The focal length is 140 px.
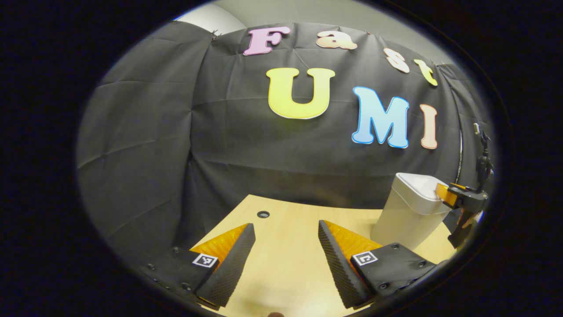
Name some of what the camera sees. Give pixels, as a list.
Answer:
- black cloth wall (145, 145)

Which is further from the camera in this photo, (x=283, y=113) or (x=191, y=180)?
(x=191, y=180)

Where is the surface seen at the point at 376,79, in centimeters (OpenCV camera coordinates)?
(54.6, -53.6, 53.7)

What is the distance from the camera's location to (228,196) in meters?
0.855

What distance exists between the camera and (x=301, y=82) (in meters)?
0.638

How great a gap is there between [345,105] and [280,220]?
2.359ft

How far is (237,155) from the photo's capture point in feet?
2.545

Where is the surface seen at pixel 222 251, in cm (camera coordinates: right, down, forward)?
(-5.1, 8.7, 8.9)

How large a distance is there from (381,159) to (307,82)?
62.3cm

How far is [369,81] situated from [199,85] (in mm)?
1072

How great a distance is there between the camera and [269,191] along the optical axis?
0.791 meters

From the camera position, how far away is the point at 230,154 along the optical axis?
0.782m

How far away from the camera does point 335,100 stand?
0.621 metres

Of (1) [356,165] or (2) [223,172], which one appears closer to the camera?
(1) [356,165]

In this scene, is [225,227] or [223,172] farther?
[223,172]

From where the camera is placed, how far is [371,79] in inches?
21.53

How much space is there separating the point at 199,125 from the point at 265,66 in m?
0.580

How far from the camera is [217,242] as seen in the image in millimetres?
102
